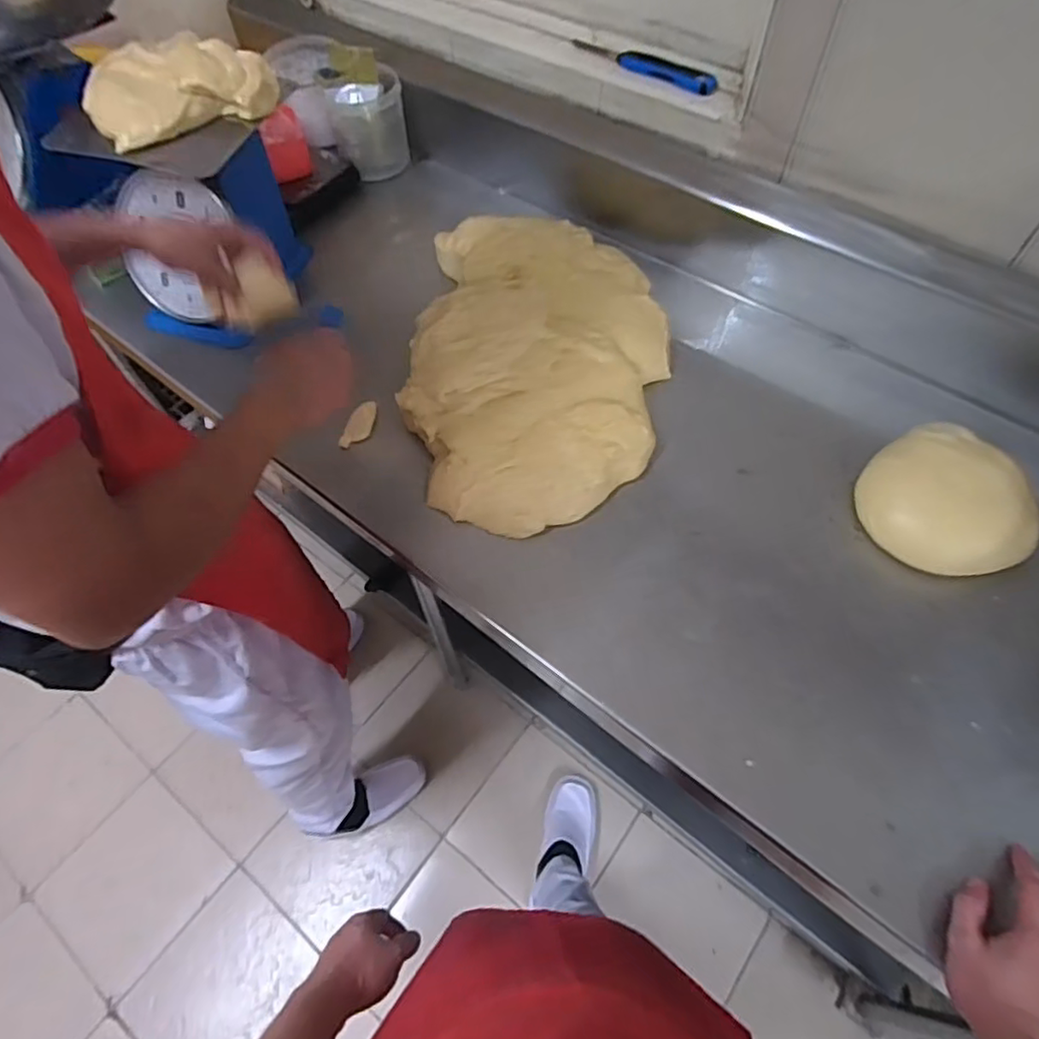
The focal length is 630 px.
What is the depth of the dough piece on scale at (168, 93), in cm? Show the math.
Opposite edges: (83, 110), (269, 65)
True size: about 24.1 cm
Size in the image = sqrt((269 - 83)^2 + (110 - 65)^2) = 191 px
Depth = focal length * true size / size in the image = 630 * 24.1 / 191 = 79.5 cm
